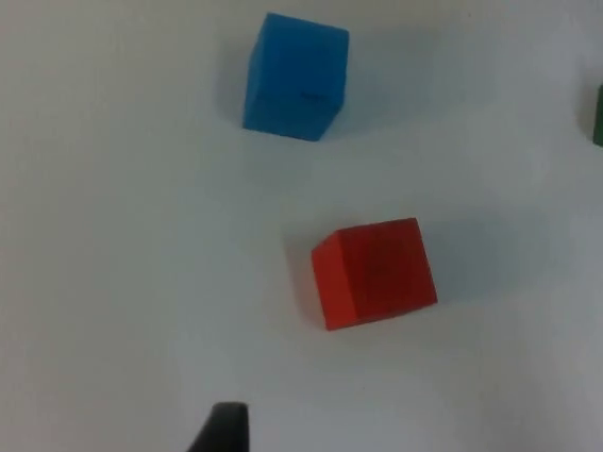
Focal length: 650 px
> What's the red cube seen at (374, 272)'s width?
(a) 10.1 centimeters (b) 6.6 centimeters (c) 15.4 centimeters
(b)
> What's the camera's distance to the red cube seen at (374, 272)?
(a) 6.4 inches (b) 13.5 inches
(b)
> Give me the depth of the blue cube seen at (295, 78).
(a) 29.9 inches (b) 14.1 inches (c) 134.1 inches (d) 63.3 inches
(b)
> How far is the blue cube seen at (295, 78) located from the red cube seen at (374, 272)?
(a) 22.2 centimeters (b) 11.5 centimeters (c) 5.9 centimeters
(b)
